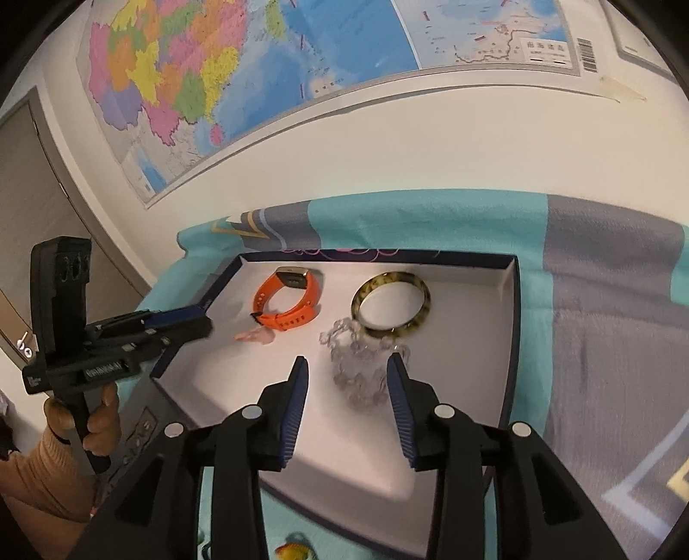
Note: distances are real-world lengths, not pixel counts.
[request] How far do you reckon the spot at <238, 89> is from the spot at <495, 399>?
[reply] 378 mm
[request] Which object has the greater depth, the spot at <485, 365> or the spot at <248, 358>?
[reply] the spot at <248, 358>
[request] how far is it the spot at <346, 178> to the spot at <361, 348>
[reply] 183 mm
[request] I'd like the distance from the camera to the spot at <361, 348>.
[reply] 185 mm
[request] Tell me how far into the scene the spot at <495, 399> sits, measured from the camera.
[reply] 128 mm
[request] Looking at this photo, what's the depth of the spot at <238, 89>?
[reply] 215 mm
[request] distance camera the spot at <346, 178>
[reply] 264 mm
